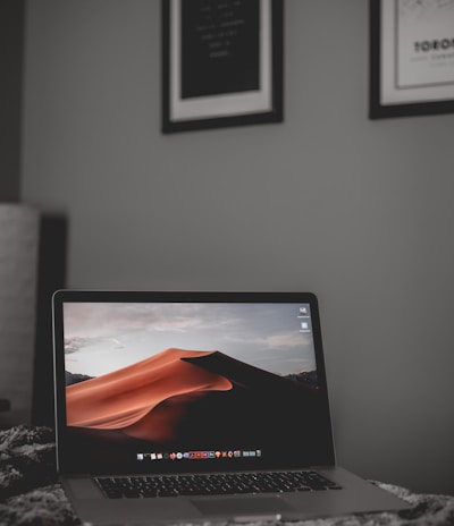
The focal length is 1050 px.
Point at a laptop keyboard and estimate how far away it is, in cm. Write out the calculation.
Location: (213, 484)
Edges: (100, 486), (341, 486)
Size in pixels = 341 - 100 = 241 px
Actual size: about 28.1 cm
Depth = focal length * actual size / size in pixels = 1050 * 28.1 / 241 = 122.4 cm
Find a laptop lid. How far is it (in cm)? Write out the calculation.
Location: (190, 381)
Edges: (56, 379), (326, 385)
Size in pixels = sqrt((326 - 56)^2 + (385 - 379)^2) = 270 px
Actual size: about 34.3 cm
Depth = focal length * actual size / size in pixels = 1050 * 34.3 / 270 = 133.4 cm
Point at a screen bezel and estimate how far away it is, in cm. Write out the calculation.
Location: (61, 433)
Edges: (55, 372), (325, 385)
Size in pixels = sqrt((325 - 55)^2 + (385 - 372)^2) = 270 px
Actual size: about 34.3 cm
Depth = focal length * actual size / size in pixels = 1050 * 34.3 / 270 = 133.4 cm
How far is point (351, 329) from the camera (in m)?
1.508
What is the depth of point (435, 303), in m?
1.465
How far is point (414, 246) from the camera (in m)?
1.478
